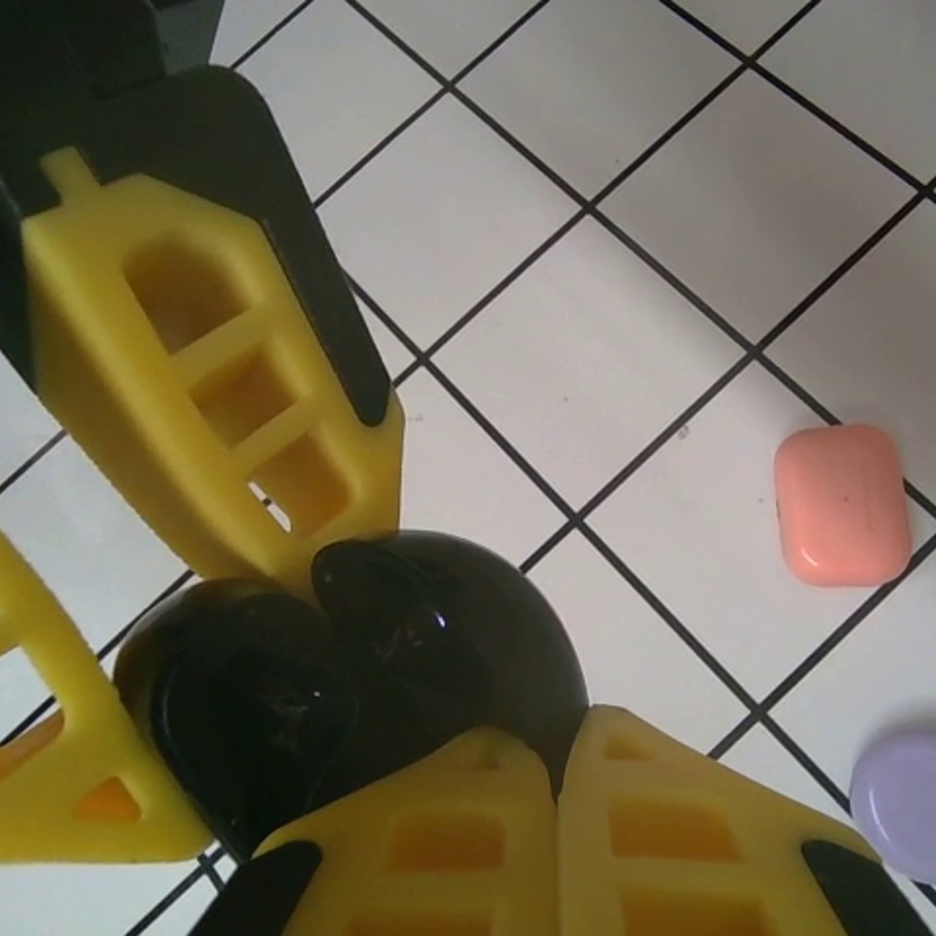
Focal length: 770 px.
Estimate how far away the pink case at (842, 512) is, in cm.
27.8
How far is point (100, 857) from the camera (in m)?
0.075
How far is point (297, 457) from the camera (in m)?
0.087
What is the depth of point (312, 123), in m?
0.380
